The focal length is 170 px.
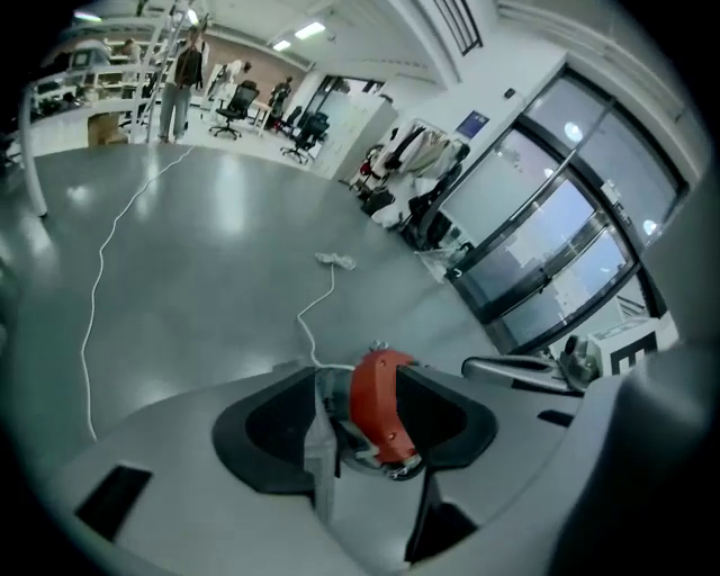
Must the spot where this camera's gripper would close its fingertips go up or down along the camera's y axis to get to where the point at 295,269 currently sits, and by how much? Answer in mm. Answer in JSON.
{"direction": "up", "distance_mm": 138}

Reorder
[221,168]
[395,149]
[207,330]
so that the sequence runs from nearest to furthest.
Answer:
[207,330] → [221,168] → [395,149]

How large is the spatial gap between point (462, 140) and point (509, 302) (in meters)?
2.369

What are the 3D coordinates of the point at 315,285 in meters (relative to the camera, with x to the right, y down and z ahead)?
(-0.226, -0.001, 0.892)

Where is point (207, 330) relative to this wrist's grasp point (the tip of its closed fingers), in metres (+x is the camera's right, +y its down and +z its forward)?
(-0.524, 0.101, 0.354)

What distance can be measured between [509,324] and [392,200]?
2.472 m

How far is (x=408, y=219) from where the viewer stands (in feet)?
7.458

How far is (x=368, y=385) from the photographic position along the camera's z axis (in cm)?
25.2

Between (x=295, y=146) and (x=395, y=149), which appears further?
(x=295, y=146)

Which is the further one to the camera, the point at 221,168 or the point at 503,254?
the point at 503,254

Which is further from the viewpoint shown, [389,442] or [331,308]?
[331,308]

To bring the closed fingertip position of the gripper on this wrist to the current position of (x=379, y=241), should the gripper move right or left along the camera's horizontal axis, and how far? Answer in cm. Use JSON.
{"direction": "right", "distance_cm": 22.8}

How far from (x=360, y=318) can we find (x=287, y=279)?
437 mm

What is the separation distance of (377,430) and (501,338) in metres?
2.893

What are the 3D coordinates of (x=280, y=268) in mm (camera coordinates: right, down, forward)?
(-392, -87, 821)

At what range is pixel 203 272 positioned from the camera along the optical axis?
55.8cm

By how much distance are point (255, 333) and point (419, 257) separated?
2.195m

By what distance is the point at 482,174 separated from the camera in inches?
75.72

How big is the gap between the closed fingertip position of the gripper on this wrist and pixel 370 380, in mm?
176

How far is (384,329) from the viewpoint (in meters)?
0.985

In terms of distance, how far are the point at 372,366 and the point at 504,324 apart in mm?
2826

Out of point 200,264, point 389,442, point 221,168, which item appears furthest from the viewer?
point 221,168

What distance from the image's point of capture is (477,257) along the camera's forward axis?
213.1 cm

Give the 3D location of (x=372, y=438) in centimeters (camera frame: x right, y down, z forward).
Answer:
(2.2, 22.8, 20.3)

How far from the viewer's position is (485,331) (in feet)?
7.111

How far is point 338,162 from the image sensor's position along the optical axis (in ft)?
8.696

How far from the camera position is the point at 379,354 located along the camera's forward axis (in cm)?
30.1
